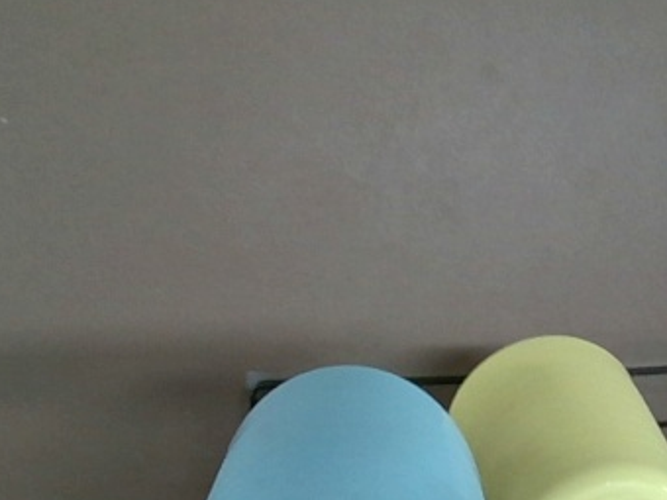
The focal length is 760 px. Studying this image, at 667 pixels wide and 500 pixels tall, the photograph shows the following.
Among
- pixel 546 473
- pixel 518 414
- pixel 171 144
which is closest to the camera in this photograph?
pixel 546 473

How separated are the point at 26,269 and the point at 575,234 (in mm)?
259

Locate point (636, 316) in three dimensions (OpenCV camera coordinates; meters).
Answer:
(0.150, 0.033, 0.365)

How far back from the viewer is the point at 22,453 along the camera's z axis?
362 millimetres

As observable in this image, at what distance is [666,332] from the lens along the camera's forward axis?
36.6 centimetres

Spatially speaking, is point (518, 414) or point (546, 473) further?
point (518, 414)

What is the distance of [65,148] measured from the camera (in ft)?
1.180

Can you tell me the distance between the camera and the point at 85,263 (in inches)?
14.20

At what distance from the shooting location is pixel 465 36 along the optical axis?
1.186 feet

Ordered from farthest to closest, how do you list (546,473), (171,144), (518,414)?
(171,144), (518,414), (546,473)

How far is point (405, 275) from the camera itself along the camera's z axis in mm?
363

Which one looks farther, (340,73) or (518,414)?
(340,73)

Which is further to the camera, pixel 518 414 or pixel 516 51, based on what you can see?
pixel 516 51

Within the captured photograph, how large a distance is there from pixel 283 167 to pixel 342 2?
79 mm

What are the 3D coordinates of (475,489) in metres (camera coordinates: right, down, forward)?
(0.034, 0.057, 0.174)

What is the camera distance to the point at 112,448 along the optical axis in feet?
1.188

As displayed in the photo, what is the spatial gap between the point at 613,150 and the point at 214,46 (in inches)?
7.59

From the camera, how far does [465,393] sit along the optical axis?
260 mm

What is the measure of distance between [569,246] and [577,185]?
0.096 feet

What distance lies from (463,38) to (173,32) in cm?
13.2

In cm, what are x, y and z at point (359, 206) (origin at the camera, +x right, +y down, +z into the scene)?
(1.3, -2.0, 36.2)

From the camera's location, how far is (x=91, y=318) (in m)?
0.361
